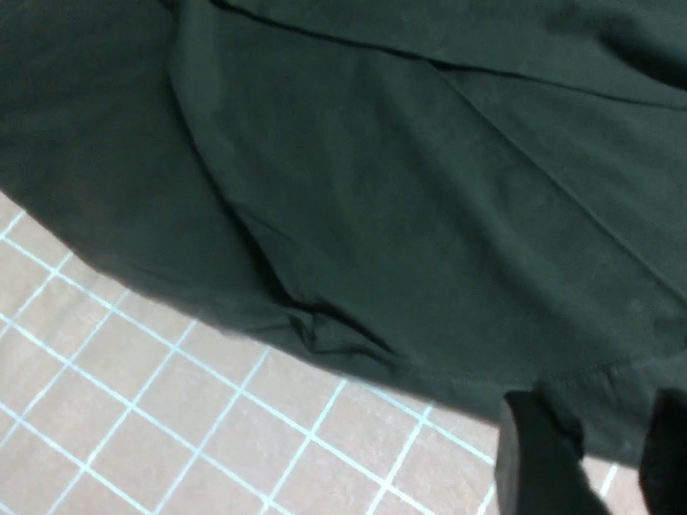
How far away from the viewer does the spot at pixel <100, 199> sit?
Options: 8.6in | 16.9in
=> 16.9in
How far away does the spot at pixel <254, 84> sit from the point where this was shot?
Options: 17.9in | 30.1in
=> 17.9in
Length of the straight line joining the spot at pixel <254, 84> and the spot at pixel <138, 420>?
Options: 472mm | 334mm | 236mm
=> 236mm
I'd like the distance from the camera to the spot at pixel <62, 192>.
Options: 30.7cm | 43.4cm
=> 43.4cm
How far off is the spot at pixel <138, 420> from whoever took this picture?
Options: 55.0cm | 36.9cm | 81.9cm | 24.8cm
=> 36.9cm
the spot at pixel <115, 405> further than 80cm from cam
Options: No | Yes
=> No
